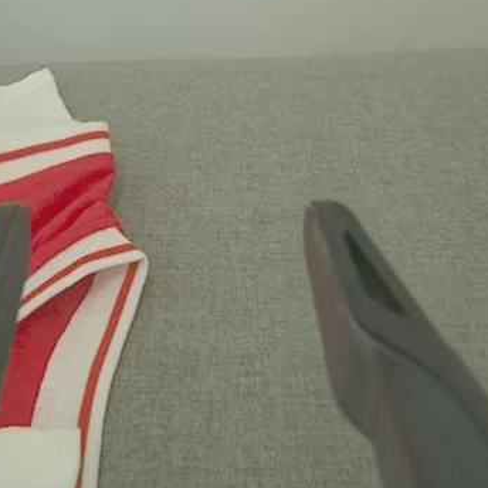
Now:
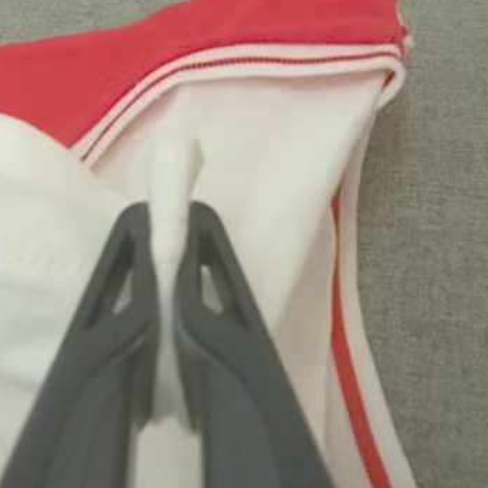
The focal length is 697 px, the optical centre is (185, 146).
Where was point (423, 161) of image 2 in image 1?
[159, 370]
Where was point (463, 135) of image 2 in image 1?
[193, 345]
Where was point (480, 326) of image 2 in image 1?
out of view
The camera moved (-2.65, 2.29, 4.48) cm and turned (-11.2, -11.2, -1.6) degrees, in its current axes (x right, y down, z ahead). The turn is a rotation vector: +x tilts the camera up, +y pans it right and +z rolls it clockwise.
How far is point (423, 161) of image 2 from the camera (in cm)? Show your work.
Match in image 1: (159, 370)
Lens distortion: small
Corrected for the turn = (159, 370) rotated by (11.2, 11.2, 1.6) degrees = (291, 229)
Parallax in x = 291 - 423 = -132 px
Pixels from centre = 291 - 185 = 106 px
Depth = (focal length * move right - pixels from centre * move ahead) / parallax = (697 * (-2.65) - 106 * 4.48) / (-132) = (-1847.05 - 474.88) / (-132) = -2321.93 / (-132) = 17.6 cm
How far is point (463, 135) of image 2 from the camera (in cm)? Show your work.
Match in image 1: (193, 345)
Lens distortion: small
Corrected for the turn = (193, 345) rotated by (11.2, 11.2, 1.6) degrees = (325, 208)
Parallax in x = 325 - 463 = -138 px
Pixels from centre = 325 - 185 = 140 px
Depth = (focal length * move right - pixels from centre * move ahead) / parallax = (697 * (-2.65) - 140 * 4.48) / (-138) = (-1847.05 - 627.2) / (-138) = -2474.25 / (-138) = 17.9 cm
